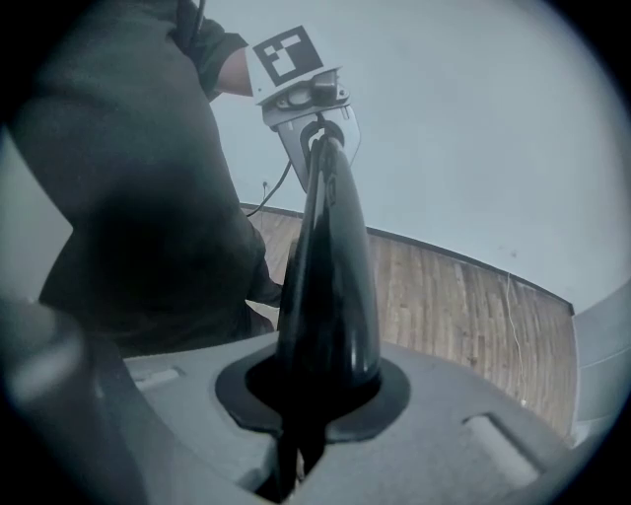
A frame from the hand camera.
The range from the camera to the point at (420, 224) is 40.9 in.
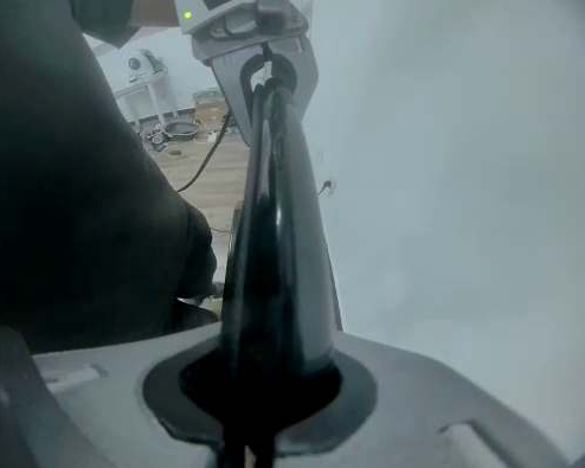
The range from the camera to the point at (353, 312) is 30.2 in.
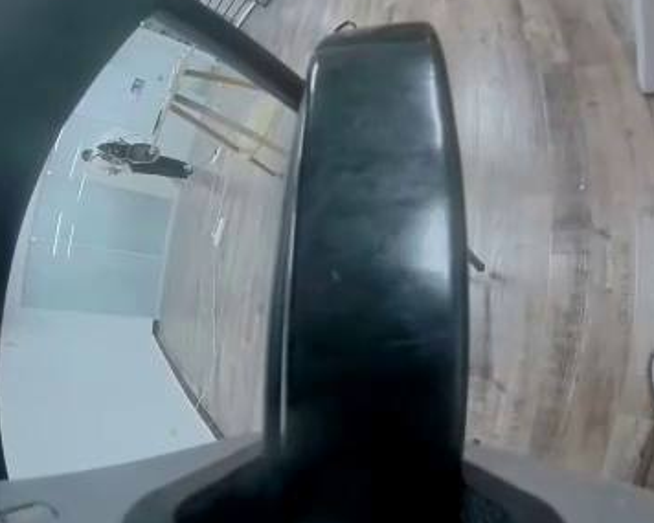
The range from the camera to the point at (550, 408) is 17.8 in.
